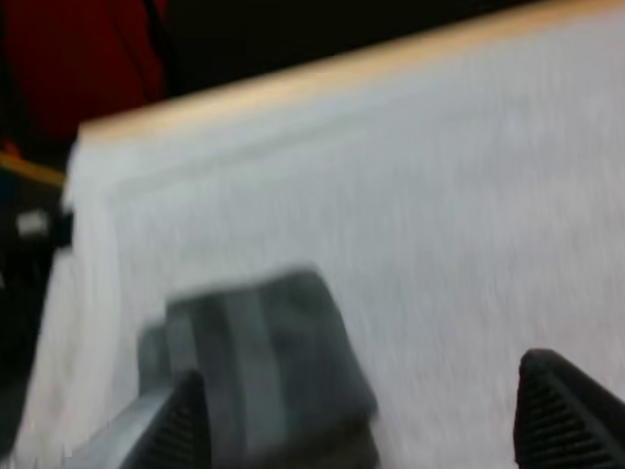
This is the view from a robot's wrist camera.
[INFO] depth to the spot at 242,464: 39 cm.
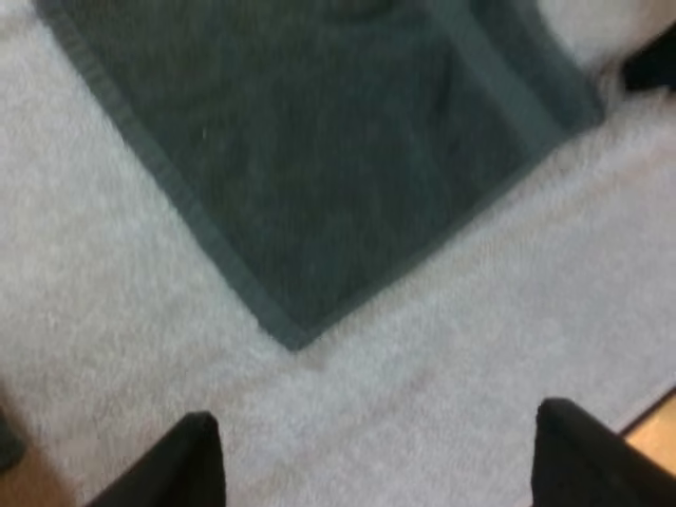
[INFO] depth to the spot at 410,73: 41 cm.
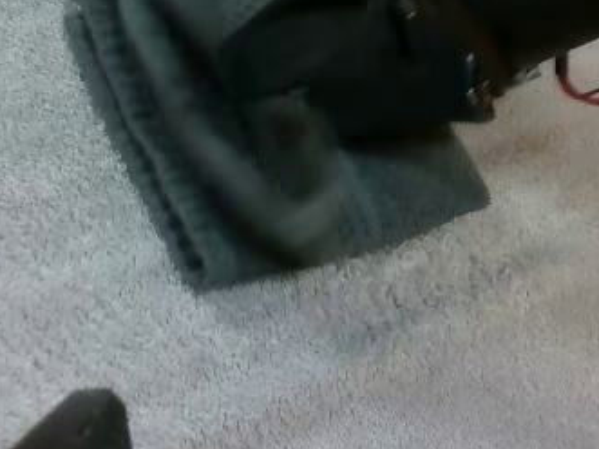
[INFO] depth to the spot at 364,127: 40 cm.
